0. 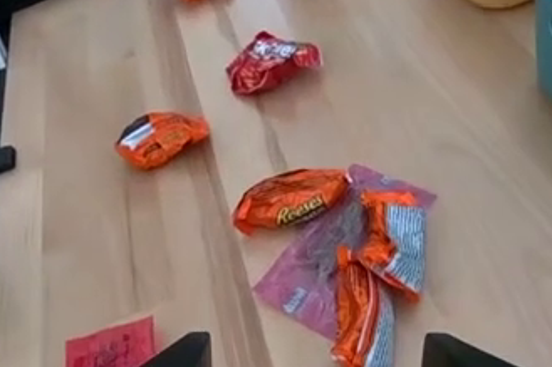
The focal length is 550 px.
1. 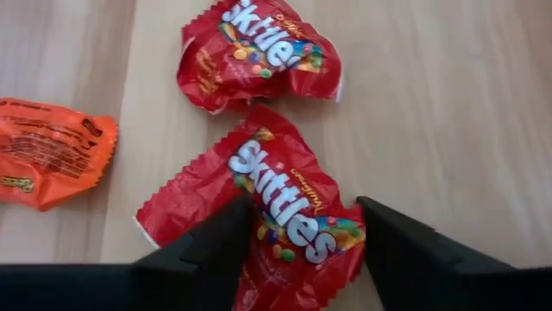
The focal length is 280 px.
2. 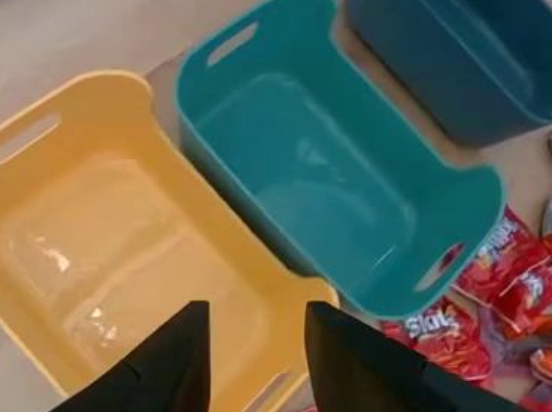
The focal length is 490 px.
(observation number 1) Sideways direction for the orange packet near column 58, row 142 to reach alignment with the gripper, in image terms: right.
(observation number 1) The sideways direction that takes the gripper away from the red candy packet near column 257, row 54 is right.
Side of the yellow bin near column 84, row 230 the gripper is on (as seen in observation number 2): right
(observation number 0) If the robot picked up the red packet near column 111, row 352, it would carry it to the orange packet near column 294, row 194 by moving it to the right in the frame.
